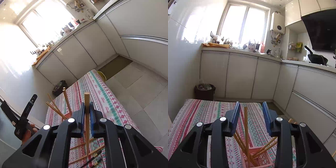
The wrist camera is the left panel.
So how far away from us is the spot at pixel 151,65 in this picture?
A: 21.3 inches
B: 12.5 inches
A
How distant is the spot at pixel 155,87 from the spot at pixel 107,62?
A: 21.8 inches
B: 13.2 inches
C: 36.0 inches
C
How far off is the spot at pixel 147,90 from whoever took this picture?
A: 12.9 inches
B: 7.8 inches
C: 34.6 inches
D: 21.1 inches
D
Would you say the spot at pixel 107,62 or the spot at pixel 58,33 is farther from the camera?
A: the spot at pixel 107,62
B: the spot at pixel 58,33
B
the depth at the spot at pixel 137,32?
A: 17.2 inches
B: 36.8 inches
A
